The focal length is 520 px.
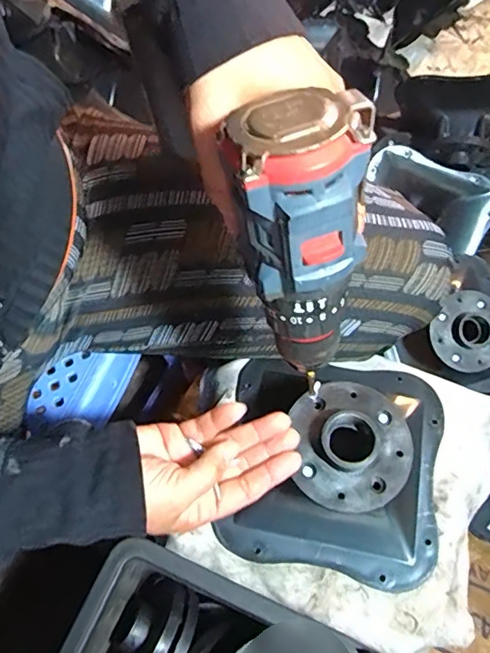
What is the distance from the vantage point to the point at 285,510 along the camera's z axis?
43.3 centimetres

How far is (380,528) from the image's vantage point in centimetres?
42.8

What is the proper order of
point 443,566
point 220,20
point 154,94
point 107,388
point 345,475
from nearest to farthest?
point 220,20 < point 154,94 < point 345,475 < point 443,566 < point 107,388

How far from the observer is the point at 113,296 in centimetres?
42.1

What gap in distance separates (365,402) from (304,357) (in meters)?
0.130

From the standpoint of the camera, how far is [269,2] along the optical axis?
0.778 feet

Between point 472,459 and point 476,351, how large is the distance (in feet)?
0.626

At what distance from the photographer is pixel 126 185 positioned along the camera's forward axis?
41.4 centimetres

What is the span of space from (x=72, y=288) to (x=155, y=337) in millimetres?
79

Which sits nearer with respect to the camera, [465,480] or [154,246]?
[154,246]

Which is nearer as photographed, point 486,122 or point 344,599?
point 344,599

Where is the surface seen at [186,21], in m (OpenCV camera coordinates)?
(-0.026, -0.137, 0.235)

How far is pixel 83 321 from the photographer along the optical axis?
1.418 feet

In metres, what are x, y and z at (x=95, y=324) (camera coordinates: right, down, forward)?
(-0.125, -0.002, 0.434)

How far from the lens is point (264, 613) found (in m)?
0.416

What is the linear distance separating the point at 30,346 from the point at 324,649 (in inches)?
13.13

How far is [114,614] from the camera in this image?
0.445m

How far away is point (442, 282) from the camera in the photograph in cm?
42.6

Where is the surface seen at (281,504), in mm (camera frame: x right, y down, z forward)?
(31, 149, 435)

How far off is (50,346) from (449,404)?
354 mm

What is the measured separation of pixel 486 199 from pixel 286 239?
587 millimetres

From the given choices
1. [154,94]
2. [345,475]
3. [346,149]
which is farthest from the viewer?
[345,475]

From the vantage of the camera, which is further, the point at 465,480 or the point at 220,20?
the point at 465,480
